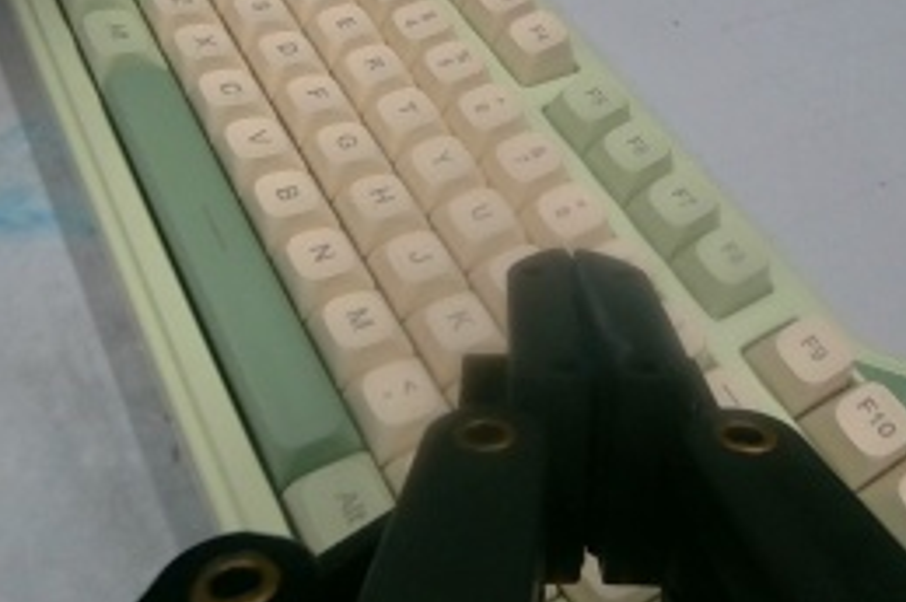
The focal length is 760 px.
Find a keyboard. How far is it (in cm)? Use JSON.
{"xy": [355, 127], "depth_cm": 18.9}
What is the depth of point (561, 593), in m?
0.12
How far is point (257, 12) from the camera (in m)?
0.21
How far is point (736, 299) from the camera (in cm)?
17.6
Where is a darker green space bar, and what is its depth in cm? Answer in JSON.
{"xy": [302, 428], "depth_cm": 14.4}
